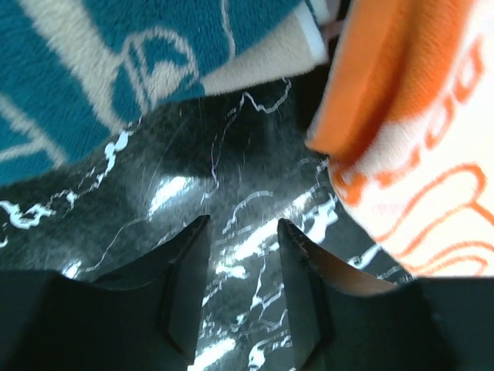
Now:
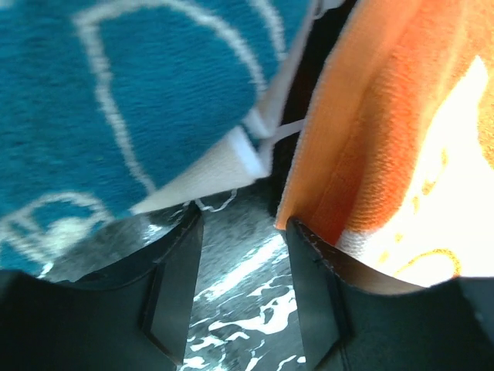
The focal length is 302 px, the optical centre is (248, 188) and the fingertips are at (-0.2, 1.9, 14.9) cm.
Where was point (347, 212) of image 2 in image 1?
[388, 102]
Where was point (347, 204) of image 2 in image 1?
[389, 93]
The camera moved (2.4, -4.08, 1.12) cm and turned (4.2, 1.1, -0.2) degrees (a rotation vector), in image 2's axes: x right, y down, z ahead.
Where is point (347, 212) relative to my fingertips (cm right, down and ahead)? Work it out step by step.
Match in image 1: (388, 102)
Lens distortion: small
Without the rotation = (388, 102) rotated by (-4.2, -1.1, 0.2) degrees = (379, 127)
Shift in y = 127 − 212 = -85 px
Pixels from centre = 127 − 188 = -61 px
Depth = (focal length × move down − pixels from centre × move ahead) / shift = (302 × (-4.08) − (-61) × 1.12) / (-85) = (-1232.16 − (-68.32)) / (-85) = -1163.84 / (-85) = 13.7 cm
Right of the camera = (x − centre x) × depth / focal length = (347 − 248) × 13.7 / 302 = 4.5 cm
Down from the camera = (y − centre y) × depth / focal length = (212 − 188) × 13.7 / 302 = 1.1 cm
Offset = (right, down, depth) − fingertips = (4.5, 1.1, 13.7) − (-0.2, 1.9, 14.9) = (4.7, -0.8, -1.2) cm
Would closing now pinch that exact spot? maybe
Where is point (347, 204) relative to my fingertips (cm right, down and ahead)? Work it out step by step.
Match in image 1: (389, 93)
Lens distortion: small
Without the rotation = (389, 93) rotated by (-4.2, -1.1, 0.2) degrees = (380, 118)
Shift in y = 118 − 204 = -86 px
Pixels from centre = 118 − 188 = -70 px
Depth = (focal length × move down − pixels from centre × move ahead) / shift = (302 × (-4.08) − (-70) × 1.12) / (-86) = (-1232.16 − (-78.4)) / (-86) = -1153.76 / (-86) = 13.4 cm
Right of the camera = (x − centre x) × depth / focal length = (347 − 248) × 13.4 / 302 = 4.4 cm
Down from the camera = (y − centre y) × depth / focal length = (204 − 188) × 13.4 / 302 = 0.7 cm
Offset = (right, down, depth) − fingertips = (4.4, 0.7, 13.4) − (-0.2, 1.9, 14.9) = (4.6, -1.2, -1.5) cm
Would closing now pinch that exact spot? no
